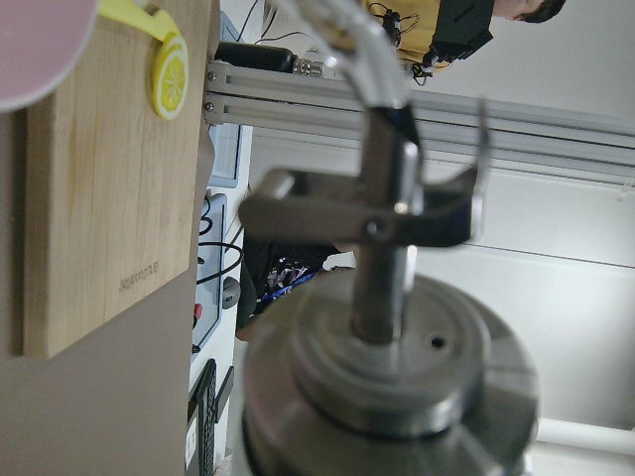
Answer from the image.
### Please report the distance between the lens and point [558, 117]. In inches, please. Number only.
19.2

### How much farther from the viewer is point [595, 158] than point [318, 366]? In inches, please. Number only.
13.4

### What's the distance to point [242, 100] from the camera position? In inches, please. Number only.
20.4

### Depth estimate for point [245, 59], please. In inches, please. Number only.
23.9

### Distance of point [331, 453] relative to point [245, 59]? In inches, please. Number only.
22.1

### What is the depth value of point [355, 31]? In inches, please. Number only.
6.2

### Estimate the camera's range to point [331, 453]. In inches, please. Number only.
5.7

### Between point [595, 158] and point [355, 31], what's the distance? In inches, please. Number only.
17.8

